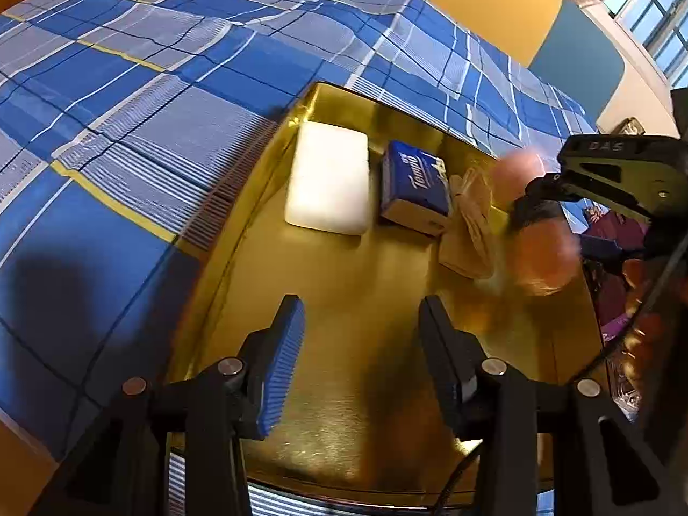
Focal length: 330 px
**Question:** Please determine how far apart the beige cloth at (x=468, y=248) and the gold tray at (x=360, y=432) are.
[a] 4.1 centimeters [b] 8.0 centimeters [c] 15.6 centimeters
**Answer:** [c]

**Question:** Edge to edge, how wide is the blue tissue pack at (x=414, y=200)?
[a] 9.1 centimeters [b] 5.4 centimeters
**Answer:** [b]

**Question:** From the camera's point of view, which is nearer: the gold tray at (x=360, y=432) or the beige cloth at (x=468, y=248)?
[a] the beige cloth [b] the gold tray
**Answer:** [b]

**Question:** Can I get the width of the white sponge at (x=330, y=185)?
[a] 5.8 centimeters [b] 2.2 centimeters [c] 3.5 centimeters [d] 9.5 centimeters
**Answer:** [a]

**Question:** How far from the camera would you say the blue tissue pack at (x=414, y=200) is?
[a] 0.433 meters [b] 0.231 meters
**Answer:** [b]

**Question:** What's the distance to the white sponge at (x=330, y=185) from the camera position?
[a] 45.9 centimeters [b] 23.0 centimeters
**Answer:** [b]

